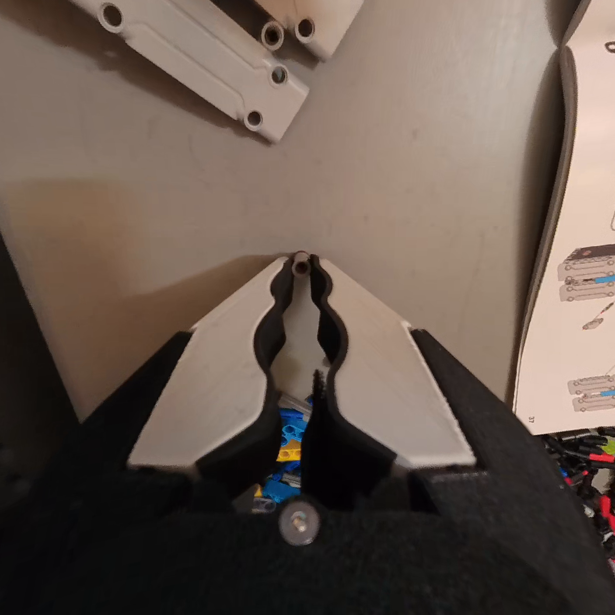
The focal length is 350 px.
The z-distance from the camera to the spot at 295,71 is 13 cm.
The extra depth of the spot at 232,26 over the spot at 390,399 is 3 cm.
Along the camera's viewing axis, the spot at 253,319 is 10 cm out.
